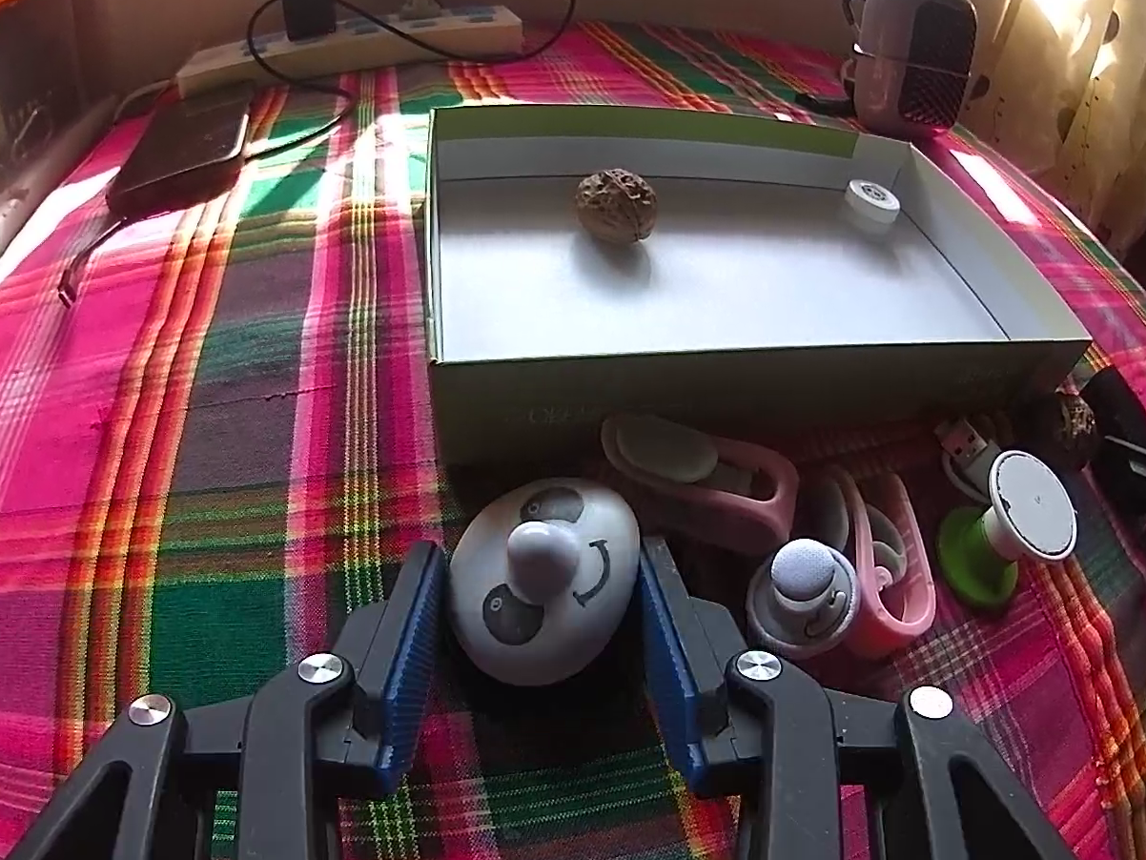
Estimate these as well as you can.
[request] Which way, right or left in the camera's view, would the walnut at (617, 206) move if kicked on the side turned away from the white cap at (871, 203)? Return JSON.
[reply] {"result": "right"}
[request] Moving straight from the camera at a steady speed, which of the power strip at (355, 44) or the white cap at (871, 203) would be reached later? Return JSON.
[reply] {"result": "the power strip"}
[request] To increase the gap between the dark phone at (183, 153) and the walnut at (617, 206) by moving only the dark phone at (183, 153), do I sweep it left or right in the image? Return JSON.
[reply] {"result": "left"}
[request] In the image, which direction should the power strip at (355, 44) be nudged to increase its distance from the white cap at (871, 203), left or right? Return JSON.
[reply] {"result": "left"}
